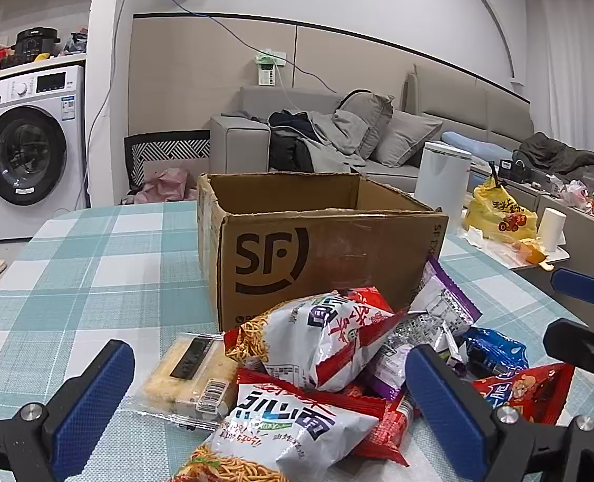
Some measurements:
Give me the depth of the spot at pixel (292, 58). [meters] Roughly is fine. From the lens, the spot at pixel (292, 58) is about 2.4 m away.
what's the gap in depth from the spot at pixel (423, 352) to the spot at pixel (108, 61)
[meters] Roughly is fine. Relative to the camera, the spot at pixel (108, 61) is deeper than the spot at pixel (423, 352) by 1.2 m.
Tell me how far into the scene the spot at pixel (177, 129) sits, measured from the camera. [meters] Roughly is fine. The scene depth at the spot at pixel (177, 129) is 2.4 m.
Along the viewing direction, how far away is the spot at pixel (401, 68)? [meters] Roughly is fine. The photo places the spot at pixel (401, 68) at a depth of 2.7 m.
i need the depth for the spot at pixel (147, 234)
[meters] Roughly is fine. The z-distance from the camera to the spot at pixel (147, 234) is 0.5 m.
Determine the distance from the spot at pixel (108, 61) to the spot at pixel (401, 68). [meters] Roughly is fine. The straight-line distance between the spot at pixel (108, 61) and the spot at pixel (401, 68) is 2.5 m.
